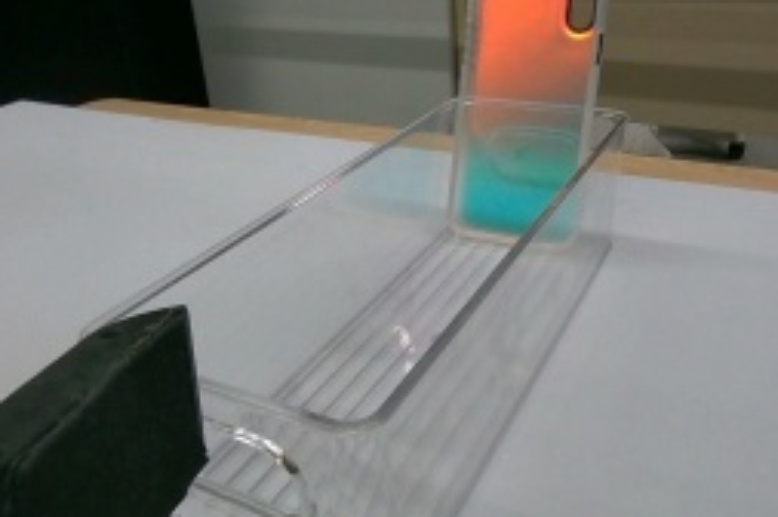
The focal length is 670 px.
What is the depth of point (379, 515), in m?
0.169
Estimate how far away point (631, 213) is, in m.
0.405
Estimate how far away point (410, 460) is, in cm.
17.2
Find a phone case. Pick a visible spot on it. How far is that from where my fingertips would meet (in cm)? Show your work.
Where the fingertips would meet: pixel (499, 327), depth ≈ 11.2 cm
Phone case: pixel (536, 7), depth ≈ 34.4 cm
Forward = object depth − fingertip depth = 34.4 − 11.2 = 23.2 cm
Right of the fingertips ≈ 3.7 cm
Down from the fingertips ≈ -15.2 cm
Straight-line distance = √(forward² + right² + down²) = √(23.2² + 3.7² + (-15.2)²) = 28.0 cm
